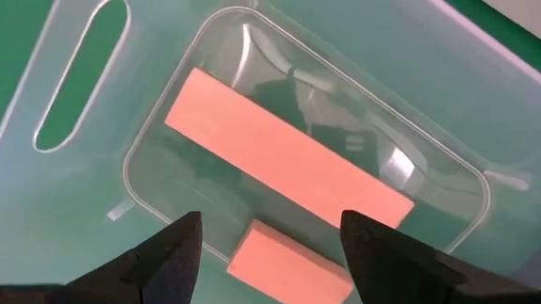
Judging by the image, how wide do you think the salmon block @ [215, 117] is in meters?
about 0.029 m
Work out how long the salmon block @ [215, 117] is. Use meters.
about 0.119 m
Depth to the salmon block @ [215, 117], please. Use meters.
about 0.138 m
